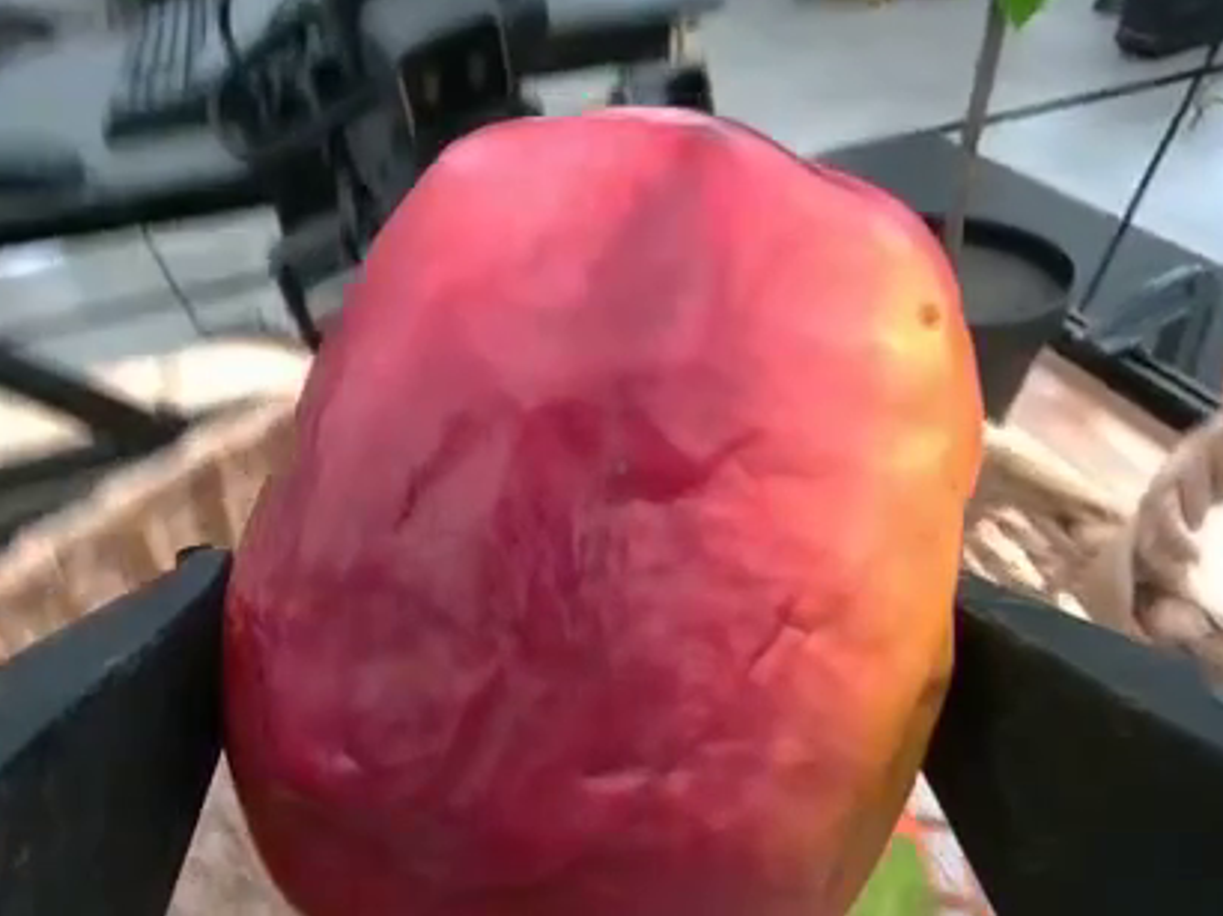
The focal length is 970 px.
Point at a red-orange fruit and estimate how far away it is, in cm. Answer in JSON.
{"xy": [610, 523], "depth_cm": 7.7}
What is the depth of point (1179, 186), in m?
2.627
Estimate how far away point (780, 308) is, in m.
0.080
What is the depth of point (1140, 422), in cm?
52.8
